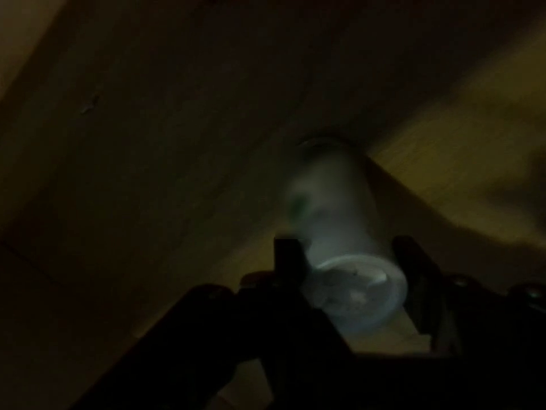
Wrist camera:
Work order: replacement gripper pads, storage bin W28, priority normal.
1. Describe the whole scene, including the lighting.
A pale, rounded cylindrical object sits between the dark fingers of a gripper, over a tan, wood-like surface. The scene is very dim and slightly blurry, with broad shadows over much of the surface and a lighter patch toward the right.
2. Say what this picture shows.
It shows a dim close-up of a pale cylindrical object between a black gripper's fingers above a brownish surface.
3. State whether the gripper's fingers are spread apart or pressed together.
The gripper's fingers are spread apart.
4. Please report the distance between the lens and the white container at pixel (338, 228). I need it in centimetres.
15 cm
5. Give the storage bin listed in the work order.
The storage bin listed is W28.
